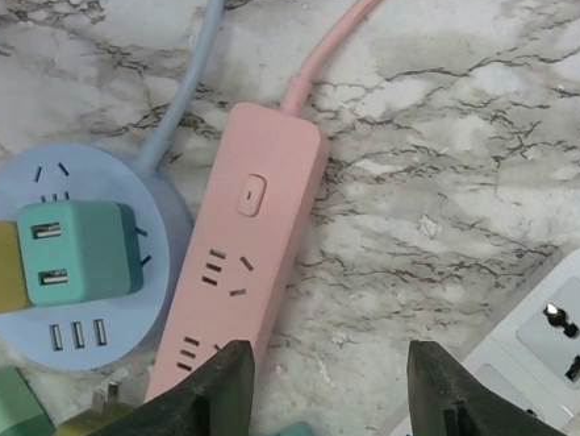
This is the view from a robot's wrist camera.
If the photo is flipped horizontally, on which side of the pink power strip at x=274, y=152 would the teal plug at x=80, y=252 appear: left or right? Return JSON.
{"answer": "right"}
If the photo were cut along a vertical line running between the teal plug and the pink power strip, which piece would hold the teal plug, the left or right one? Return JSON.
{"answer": "left"}
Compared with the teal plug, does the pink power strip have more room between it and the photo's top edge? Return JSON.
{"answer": "no"}
